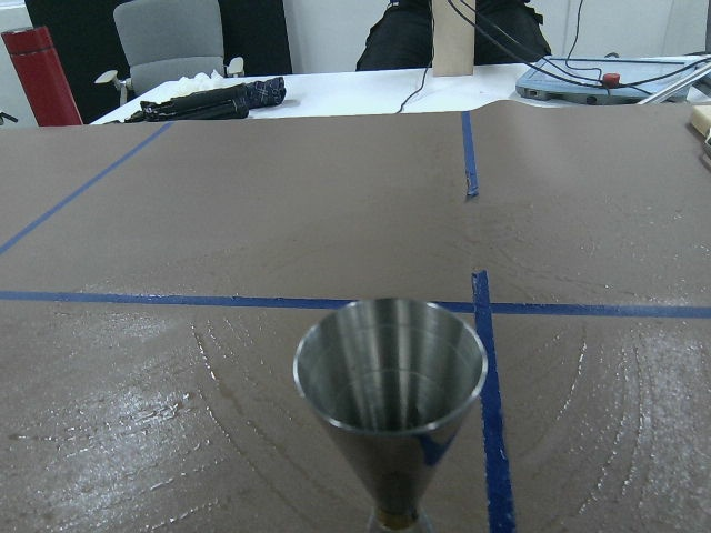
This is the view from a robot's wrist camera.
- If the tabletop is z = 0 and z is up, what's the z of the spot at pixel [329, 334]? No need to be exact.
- About 11 cm.
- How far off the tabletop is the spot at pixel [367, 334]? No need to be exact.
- About 11 cm.
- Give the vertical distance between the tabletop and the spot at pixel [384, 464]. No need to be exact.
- About 10 cm.
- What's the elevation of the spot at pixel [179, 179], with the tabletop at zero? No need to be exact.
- About 0 cm.
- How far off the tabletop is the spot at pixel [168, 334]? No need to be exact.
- About 0 cm.
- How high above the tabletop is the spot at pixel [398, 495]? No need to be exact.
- About 7 cm.
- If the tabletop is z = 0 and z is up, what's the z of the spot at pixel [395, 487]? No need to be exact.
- About 8 cm.
